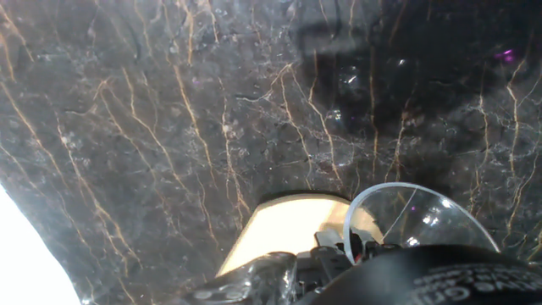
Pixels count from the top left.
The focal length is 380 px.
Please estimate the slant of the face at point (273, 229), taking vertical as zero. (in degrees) 65 degrees.
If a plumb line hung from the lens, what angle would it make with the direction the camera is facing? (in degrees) 37 degrees.
